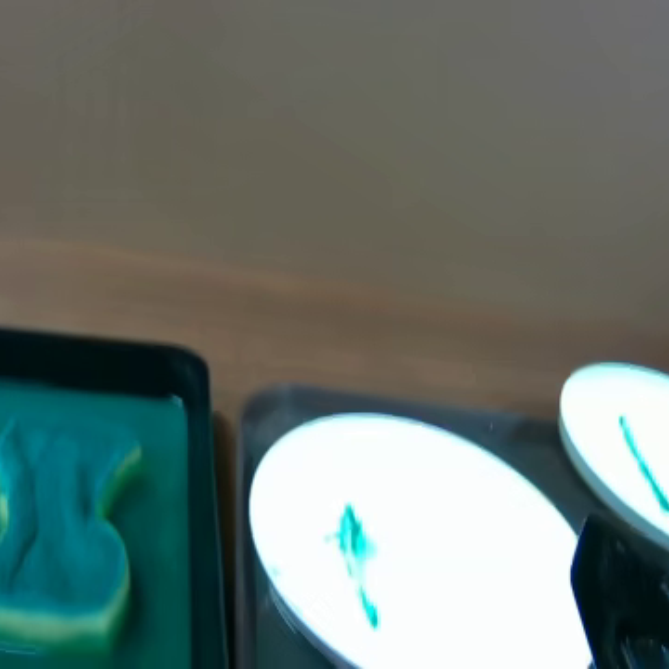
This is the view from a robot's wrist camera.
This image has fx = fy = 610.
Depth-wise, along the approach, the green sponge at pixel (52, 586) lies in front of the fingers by 0.103 m.
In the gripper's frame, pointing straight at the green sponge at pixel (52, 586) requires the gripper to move down.
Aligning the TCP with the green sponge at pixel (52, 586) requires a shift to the left.
